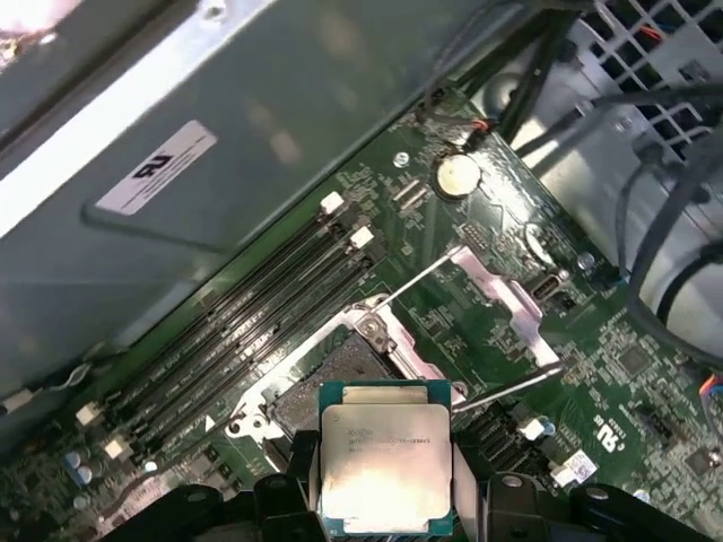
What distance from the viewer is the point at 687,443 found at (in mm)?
213

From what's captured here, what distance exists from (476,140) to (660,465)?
0.18 m

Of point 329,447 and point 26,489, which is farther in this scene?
point 26,489

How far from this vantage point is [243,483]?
0.22m

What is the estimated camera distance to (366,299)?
0.21 metres

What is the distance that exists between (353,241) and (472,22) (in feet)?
0.33

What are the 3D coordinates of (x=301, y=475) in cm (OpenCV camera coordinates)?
(-1.5, 5.4, 11.9)

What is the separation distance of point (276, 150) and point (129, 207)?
0.178 ft

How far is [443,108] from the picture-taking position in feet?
0.71

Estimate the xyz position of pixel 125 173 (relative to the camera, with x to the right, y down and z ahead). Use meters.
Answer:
(-0.052, -0.023, 0.099)

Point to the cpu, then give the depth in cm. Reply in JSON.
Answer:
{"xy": [384, 463], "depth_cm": 14.8}

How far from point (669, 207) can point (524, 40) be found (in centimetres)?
12.4

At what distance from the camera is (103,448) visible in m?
0.22

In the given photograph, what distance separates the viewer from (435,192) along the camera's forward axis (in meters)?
0.21

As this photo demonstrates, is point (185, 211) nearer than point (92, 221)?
No

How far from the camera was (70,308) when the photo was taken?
140 mm

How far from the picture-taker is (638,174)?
227mm

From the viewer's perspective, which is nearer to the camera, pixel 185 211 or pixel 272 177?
pixel 185 211
